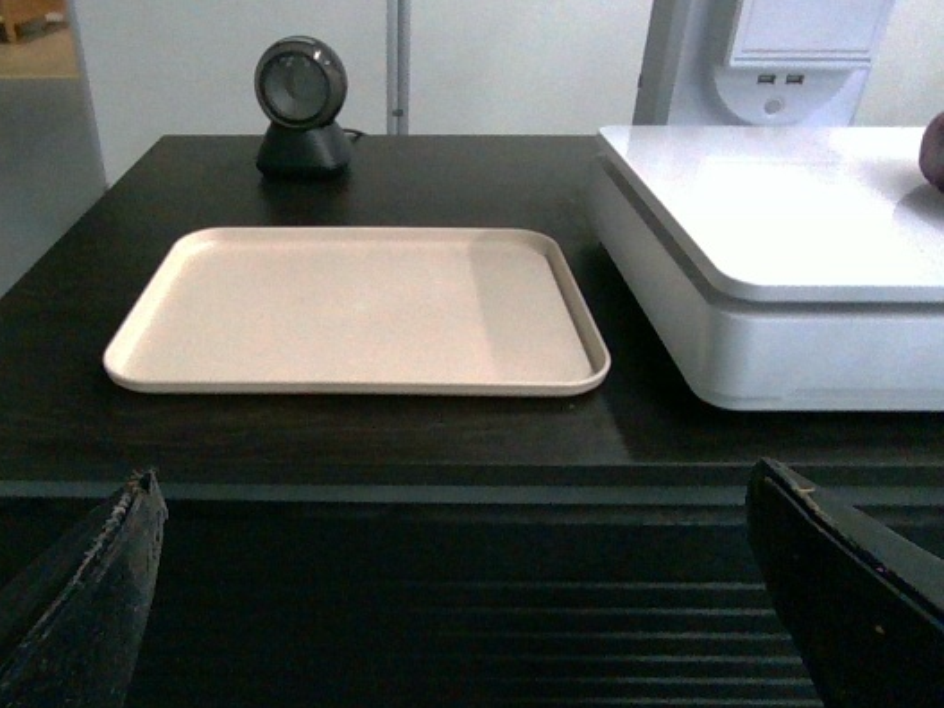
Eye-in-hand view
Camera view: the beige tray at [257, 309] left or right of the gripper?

left

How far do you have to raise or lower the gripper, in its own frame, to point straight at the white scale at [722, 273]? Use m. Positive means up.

-0.086

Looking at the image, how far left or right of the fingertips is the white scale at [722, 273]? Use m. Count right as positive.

+0.156

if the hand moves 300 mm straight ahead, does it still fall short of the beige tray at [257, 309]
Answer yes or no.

yes

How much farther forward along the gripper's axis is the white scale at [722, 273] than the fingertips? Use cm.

24.1

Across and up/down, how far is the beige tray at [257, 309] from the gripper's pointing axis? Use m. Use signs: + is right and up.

-0.098, -0.174

